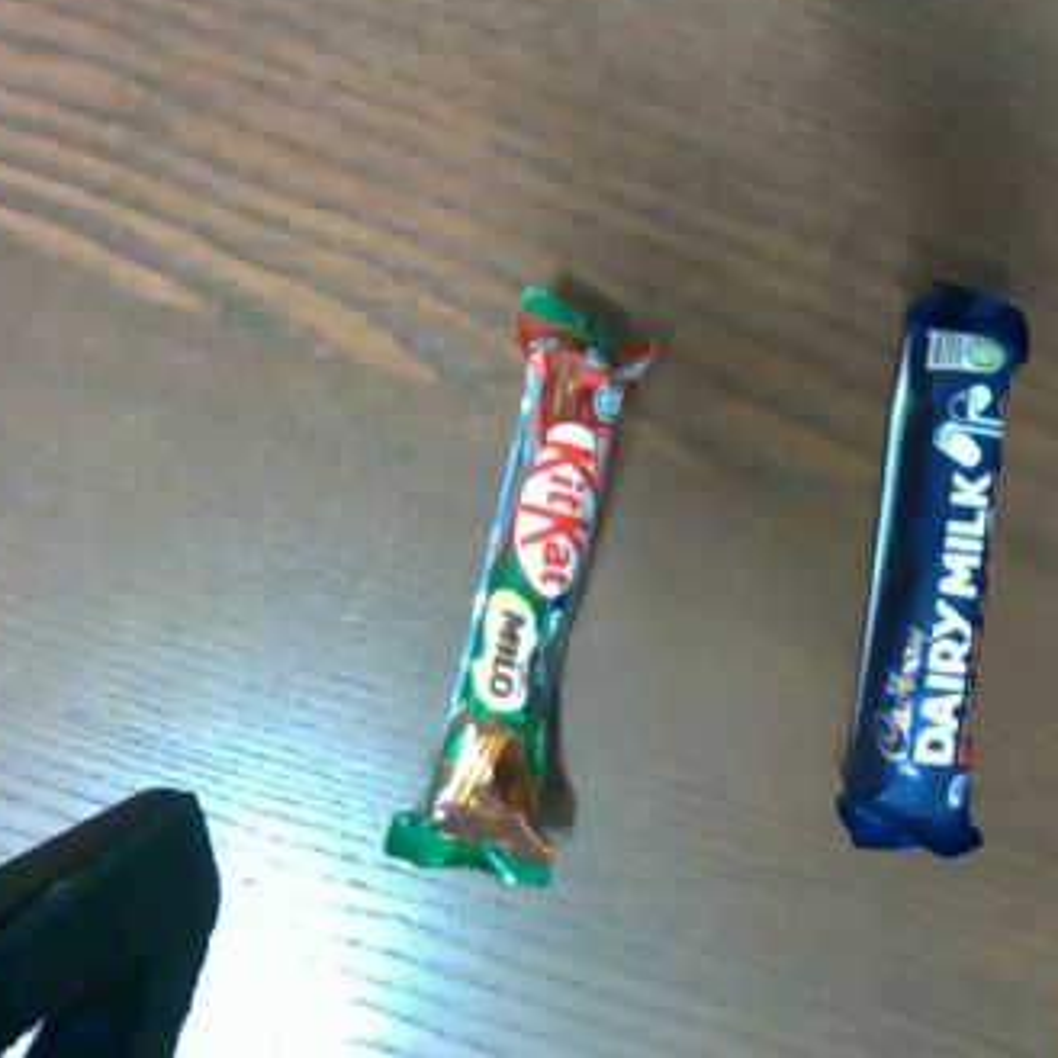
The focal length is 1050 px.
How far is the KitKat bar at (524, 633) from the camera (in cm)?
24.9
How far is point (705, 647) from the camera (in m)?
0.276
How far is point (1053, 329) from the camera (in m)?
0.296
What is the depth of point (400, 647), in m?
0.267
